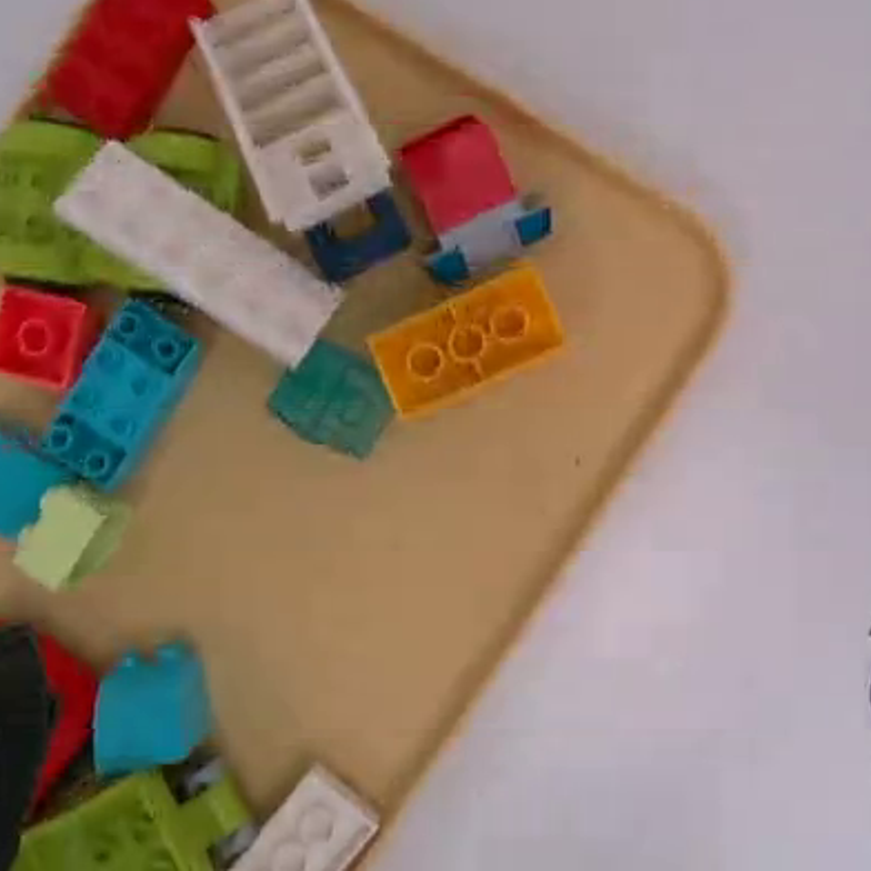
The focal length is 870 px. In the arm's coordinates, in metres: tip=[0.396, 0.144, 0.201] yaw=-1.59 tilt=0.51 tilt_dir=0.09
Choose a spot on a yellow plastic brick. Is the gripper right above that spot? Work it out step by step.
Yellow plastic brick: at (498, 327)
Where the gripper would land: (496, 467)
Offset right in the picture ≈ 0.001 m
Offset up in the picture ≈ 0.050 m
Picture right, in the arm's axes = (cos(yaw), sin(yaw)) = (cos(-1.59), sin(-1.59)) = (-0.019, -1.000)
Picture up, in the arm's axes = (-sin(yaw), cos(yaw)) = (1.000, -0.019)
Move = offset right * picture right + offset up * picture up = 0.001 * (-0.019, -1.000) + 0.050 * (1.000, -0.019) = (0.050, -0.002) m
Target = tip + move = (0.396, 0.144) + (0.050, -0.002) = (0.446, 0.142) m
Distance to move = sqrt(0.050^2 + (-0.002)^2) = 0.050 m
Lined up (within 0.02 m)? 0.050 >= 0.02, so no
